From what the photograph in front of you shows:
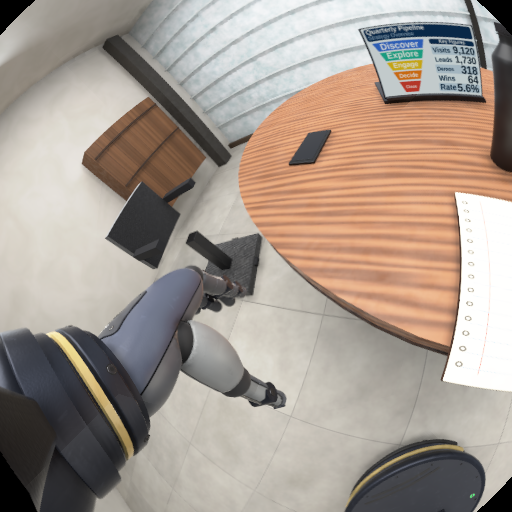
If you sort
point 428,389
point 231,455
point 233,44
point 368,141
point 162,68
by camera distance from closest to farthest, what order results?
1. point 368,141
2. point 428,389
3. point 231,455
4. point 233,44
5. point 162,68

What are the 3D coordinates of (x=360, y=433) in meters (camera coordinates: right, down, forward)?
(0.450, 0.765, 0.556)

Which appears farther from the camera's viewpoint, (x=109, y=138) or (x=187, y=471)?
(x=109, y=138)

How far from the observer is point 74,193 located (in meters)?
1.366

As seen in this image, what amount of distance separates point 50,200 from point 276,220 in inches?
85.63

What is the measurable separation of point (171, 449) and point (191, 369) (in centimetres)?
169.1

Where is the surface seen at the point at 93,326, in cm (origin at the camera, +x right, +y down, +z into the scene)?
(-167.5, 72.7, 154.1)

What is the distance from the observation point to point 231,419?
890mm

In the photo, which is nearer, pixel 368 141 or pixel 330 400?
pixel 368 141

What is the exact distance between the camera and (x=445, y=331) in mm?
145

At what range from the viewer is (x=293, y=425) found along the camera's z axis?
728 millimetres

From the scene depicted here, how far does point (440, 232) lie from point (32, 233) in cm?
245.3

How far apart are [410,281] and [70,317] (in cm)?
238.8

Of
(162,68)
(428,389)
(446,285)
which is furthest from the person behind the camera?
(162,68)

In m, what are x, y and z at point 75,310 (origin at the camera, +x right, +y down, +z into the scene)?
(-1.781, 0.538, 1.399)

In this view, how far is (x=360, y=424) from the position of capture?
0.582 meters

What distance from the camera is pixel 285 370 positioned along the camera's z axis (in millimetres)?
917

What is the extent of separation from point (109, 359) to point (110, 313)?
230.5 cm

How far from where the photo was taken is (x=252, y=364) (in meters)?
1.030

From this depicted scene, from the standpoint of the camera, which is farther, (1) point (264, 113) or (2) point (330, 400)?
(1) point (264, 113)

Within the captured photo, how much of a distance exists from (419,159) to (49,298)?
98.47 inches

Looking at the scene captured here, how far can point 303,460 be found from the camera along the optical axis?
23.24 inches

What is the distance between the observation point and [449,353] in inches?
4.97
